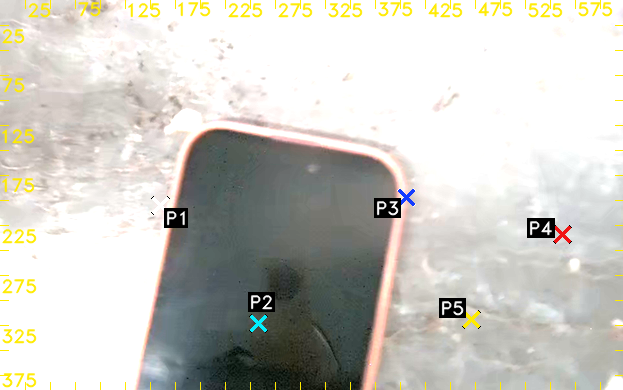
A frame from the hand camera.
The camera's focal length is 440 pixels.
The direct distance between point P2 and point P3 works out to 6.4 cm.
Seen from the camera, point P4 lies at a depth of 15.8 cm.
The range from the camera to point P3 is 15.6 cm.
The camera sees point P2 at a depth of 14.3 cm.
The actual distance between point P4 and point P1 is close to 13.2 cm.
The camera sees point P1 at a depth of 14.9 cm.
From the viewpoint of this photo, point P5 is 15.0 cm away.
